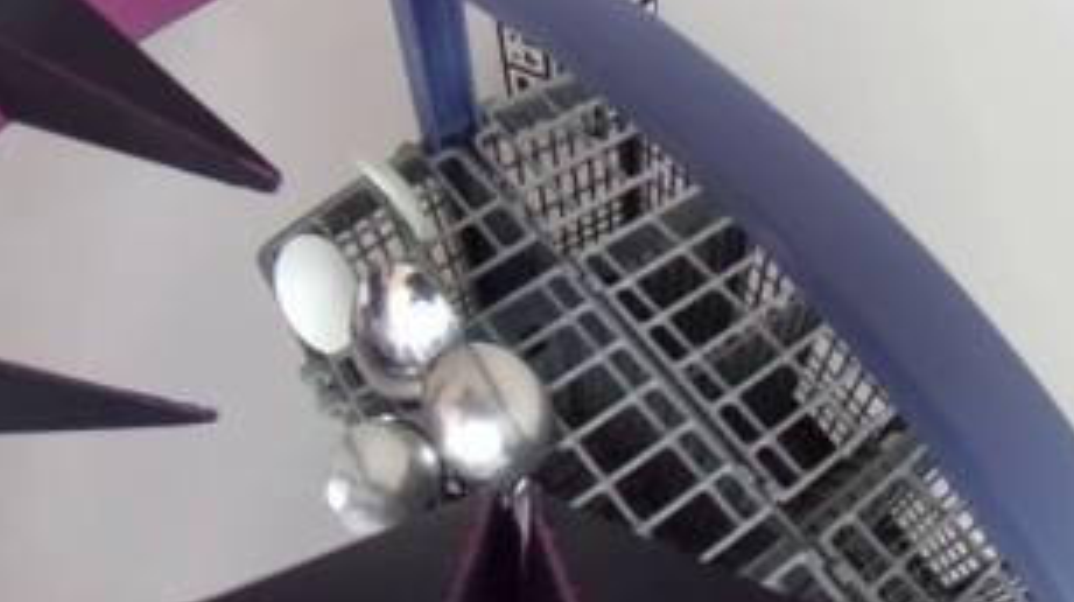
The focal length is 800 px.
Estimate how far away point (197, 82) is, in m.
0.480
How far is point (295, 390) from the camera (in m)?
0.347
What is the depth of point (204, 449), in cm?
33.5
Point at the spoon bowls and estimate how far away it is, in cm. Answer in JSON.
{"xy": [442, 400], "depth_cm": 17.6}
